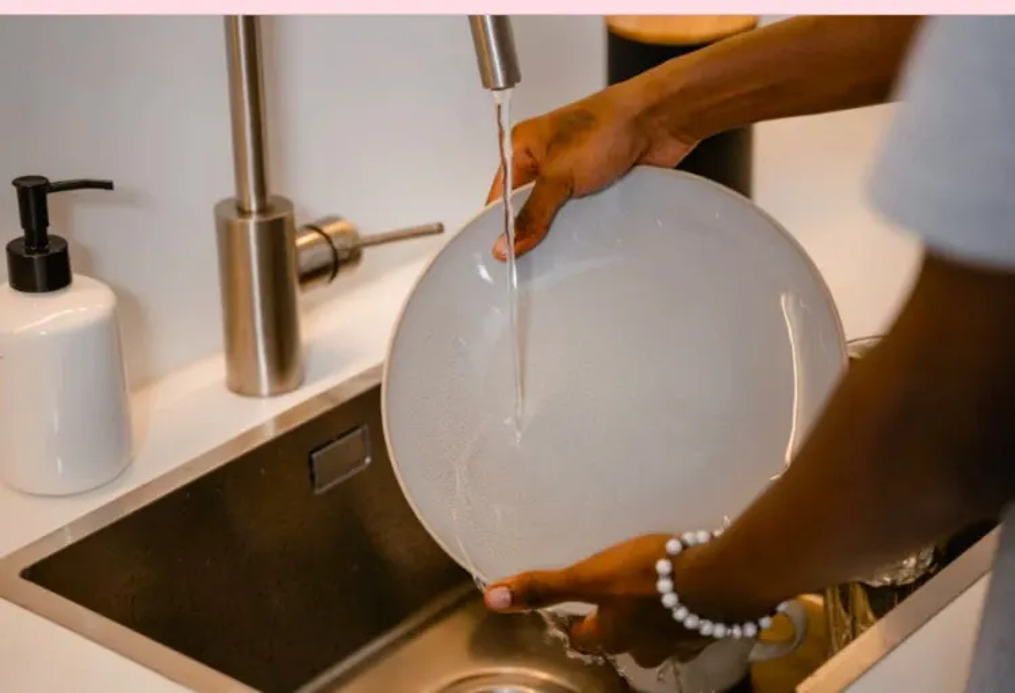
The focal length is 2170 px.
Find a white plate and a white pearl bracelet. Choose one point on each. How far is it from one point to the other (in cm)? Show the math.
White plate: pixel (606, 374), depth ≈ 136.1 cm
White pearl bracelet: pixel (684, 611), depth ≈ 109.0 cm
Difference across the image ≈ 11.8 cm
Depth difference = 136.1 - 109.0 = 27.1 cm
Total distance = √(difference across the image² + depth difference²) = √(11.8² + 27.1²) = 29.6 cm
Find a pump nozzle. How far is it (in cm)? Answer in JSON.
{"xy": [37, 242], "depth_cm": 128.6}
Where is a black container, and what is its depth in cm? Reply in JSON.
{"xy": [708, 152], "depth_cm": 160.2}
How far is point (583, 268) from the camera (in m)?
1.351
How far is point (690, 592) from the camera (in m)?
1.079
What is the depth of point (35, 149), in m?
1.350
